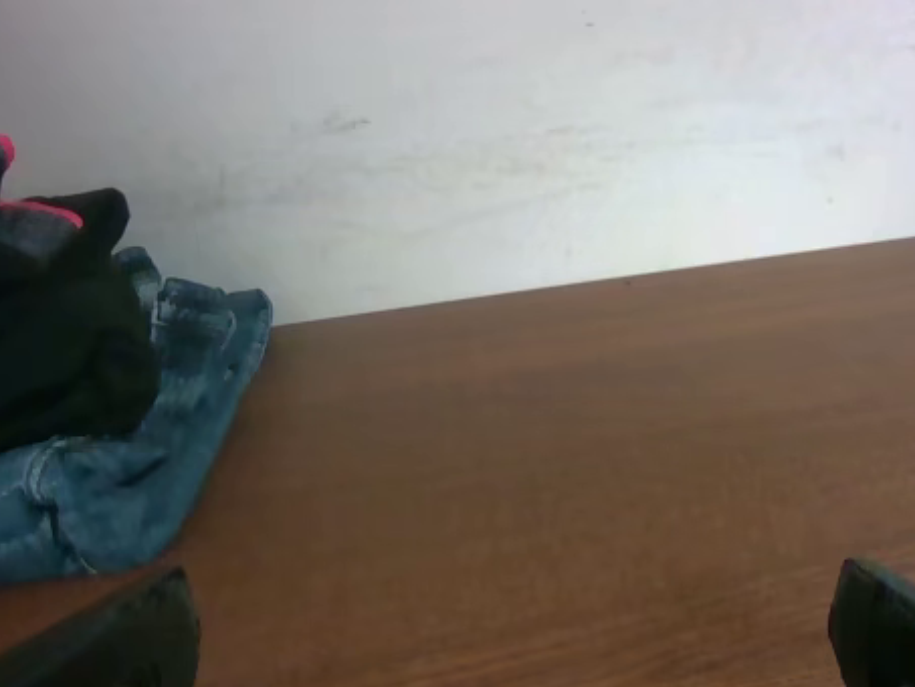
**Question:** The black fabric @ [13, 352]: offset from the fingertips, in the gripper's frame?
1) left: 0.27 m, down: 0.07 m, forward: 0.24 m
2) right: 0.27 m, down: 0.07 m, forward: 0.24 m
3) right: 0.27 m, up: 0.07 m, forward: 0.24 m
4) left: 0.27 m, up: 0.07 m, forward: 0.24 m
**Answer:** 1

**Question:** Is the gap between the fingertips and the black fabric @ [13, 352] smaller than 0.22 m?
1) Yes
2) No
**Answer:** 2

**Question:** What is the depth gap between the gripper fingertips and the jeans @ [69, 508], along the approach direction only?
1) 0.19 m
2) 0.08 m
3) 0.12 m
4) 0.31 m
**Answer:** 1

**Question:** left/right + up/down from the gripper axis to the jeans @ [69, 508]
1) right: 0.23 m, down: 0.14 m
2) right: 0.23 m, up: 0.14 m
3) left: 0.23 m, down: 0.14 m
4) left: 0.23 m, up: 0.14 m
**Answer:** 3

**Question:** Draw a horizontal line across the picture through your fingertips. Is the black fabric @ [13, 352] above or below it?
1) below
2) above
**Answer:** 2

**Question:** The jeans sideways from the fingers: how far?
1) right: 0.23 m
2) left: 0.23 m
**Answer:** 2

